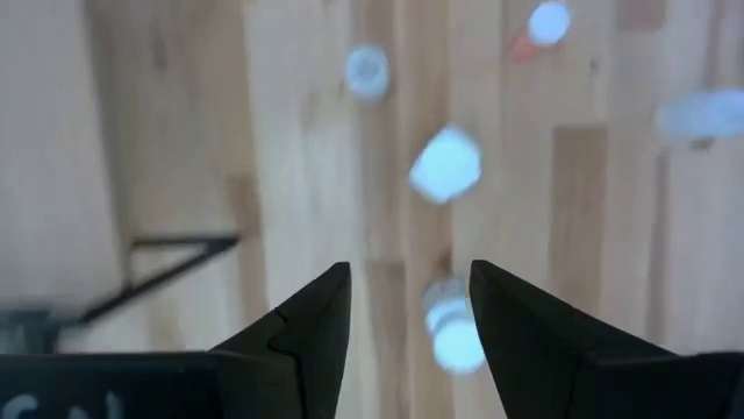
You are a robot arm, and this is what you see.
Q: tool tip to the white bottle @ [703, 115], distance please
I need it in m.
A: about 0.291 m
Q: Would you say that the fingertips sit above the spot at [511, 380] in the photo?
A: yes
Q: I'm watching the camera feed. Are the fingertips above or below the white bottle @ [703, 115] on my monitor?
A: below
